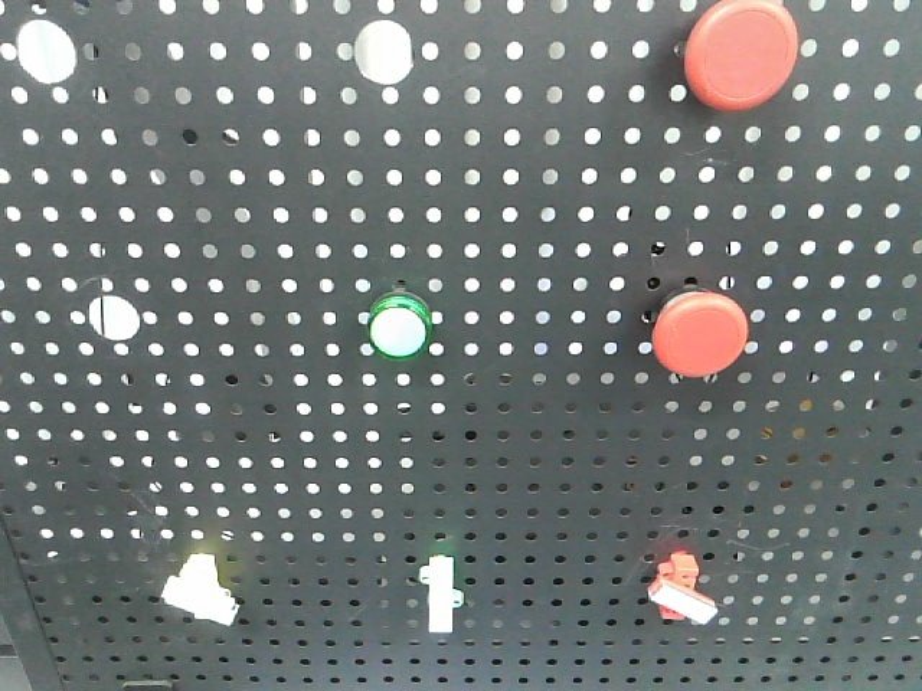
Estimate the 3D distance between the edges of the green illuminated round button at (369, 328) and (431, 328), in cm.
2.6
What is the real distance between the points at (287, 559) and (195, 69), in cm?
24.6
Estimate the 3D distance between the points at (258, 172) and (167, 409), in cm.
12.8
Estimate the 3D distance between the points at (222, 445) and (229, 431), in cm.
1.0
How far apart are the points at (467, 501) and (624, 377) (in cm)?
10.2
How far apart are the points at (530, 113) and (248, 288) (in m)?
0.14
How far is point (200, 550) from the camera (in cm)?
37.9
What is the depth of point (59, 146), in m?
0.28
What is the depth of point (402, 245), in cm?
30.0
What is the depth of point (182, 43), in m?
0.26
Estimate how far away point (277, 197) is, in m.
0.29
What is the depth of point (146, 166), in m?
0.29
